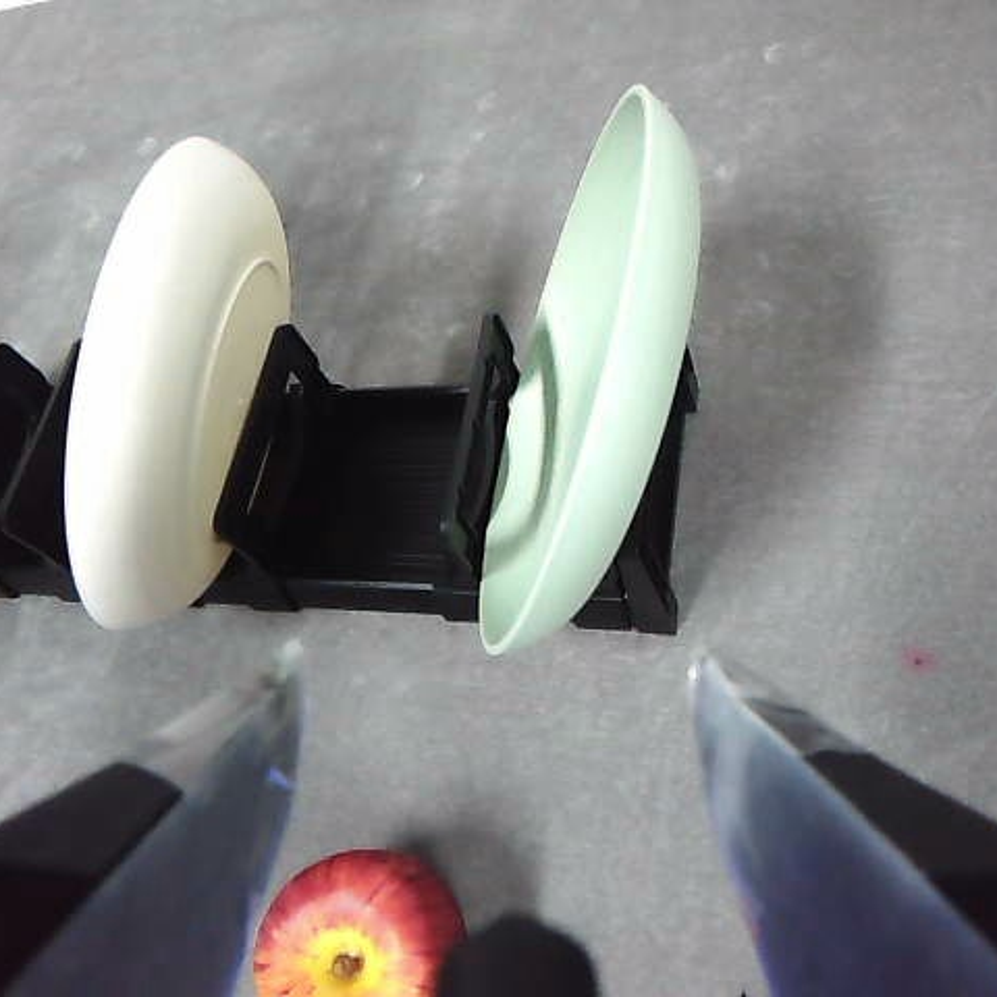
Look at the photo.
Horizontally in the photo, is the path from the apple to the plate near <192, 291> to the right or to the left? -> left
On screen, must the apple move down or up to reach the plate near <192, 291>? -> up
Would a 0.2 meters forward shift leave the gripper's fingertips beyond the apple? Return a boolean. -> true
